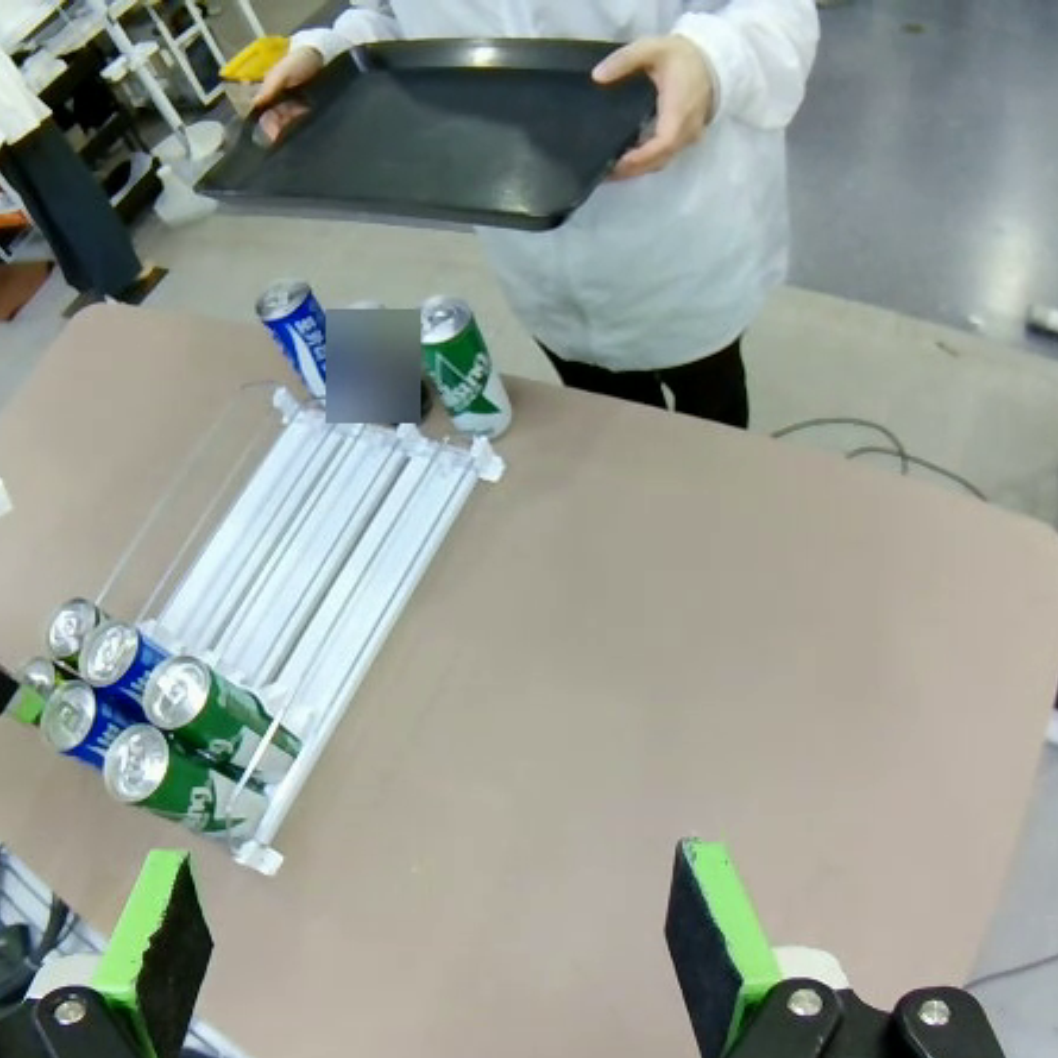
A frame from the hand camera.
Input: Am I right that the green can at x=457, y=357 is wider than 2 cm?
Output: Yep.
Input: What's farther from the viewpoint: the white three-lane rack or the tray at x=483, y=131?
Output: The white three-lane rack.
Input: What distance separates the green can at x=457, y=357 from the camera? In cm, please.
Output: Roughly 64.6 cm.
